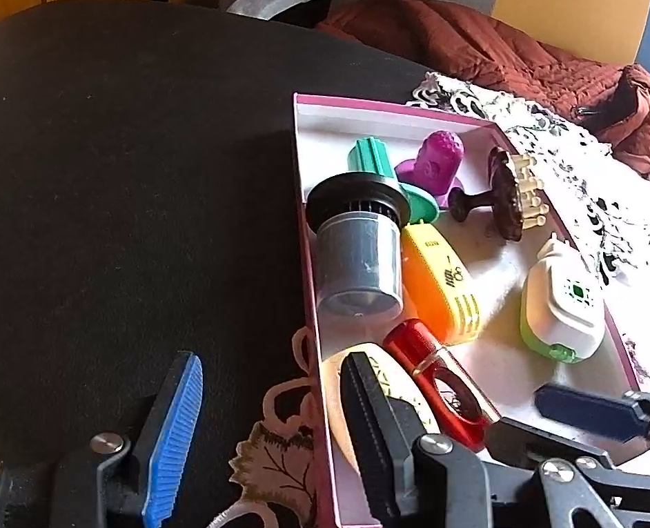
<question>Tell me how far into the scene the surface at (109, 285) sits, measured from the camera. Answer in inches. Answer in a sentence.</question>
<answer>From the viewpoint of this photo, the surface at (109, 285) is 8.3 inches away.</answer>
<question>how far away is the surface at (218, 265) from the camera in this shot
Answer in inches. Answer in a sentence.</question>
<answer>The surface at (218, 265) is at a depth of 9.2 inches.</answer>
<question>Estimate the camera's range to the surface at (246, 168). Answer in inches. Answer in a sentence.</question>
<answer>As far as I can tell, the surface at (246, 168) is 11.5 inches from the camera.</answer>
<question>distance from camera to the surface at (522, 141) (inches)? Answer in a sentence.</question>
<answer>The camera sees the surface at (522, 141) at a depth of 15.7 inches.</answer>
